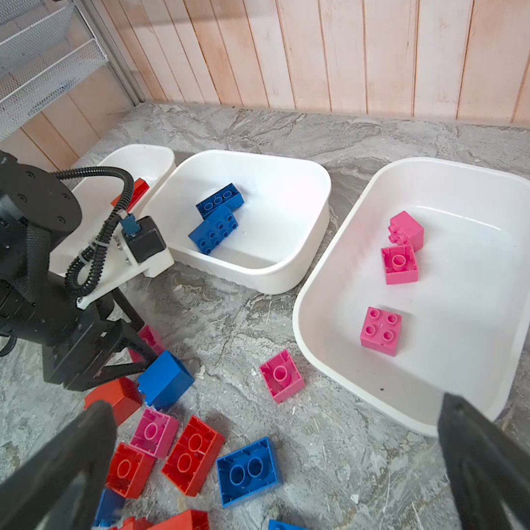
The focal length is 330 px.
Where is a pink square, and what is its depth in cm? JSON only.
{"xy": [152, 440], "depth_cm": 30.5}
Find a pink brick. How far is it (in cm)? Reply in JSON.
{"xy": [381, 330], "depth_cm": 30.8}
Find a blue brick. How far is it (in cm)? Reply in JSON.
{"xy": [247, 469], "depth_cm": 26.8}
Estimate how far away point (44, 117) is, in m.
0.737
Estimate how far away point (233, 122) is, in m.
0.660
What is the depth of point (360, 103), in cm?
58.1
